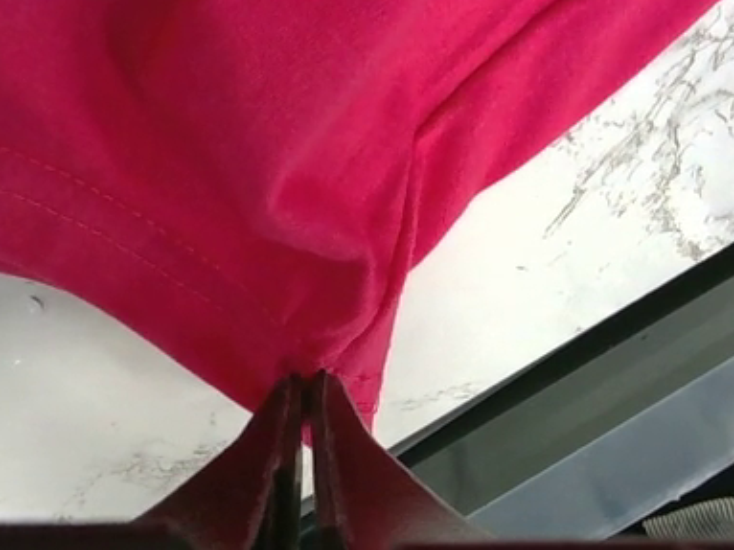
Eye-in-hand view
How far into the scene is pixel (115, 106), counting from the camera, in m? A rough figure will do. 0.11
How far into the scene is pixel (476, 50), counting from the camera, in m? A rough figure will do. 0.14
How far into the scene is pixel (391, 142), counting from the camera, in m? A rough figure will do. 0.14
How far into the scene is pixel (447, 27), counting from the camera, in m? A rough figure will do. 0.13
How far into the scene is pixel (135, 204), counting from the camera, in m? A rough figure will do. 0.12
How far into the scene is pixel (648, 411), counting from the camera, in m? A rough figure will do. 0.43
